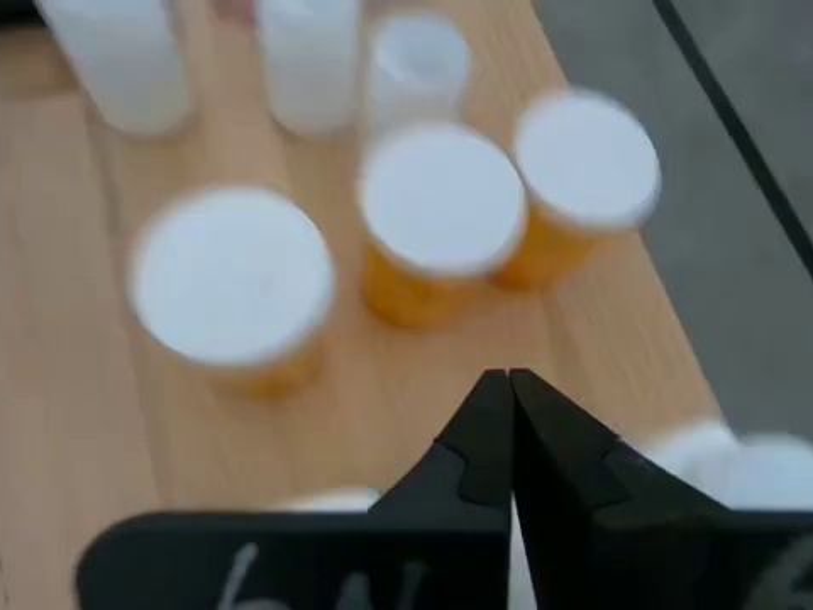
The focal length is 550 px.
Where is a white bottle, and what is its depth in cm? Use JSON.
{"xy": [112, 33], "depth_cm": 16.4}
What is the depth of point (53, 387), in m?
0.301
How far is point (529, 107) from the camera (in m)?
0.242
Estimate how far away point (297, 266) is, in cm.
13.5
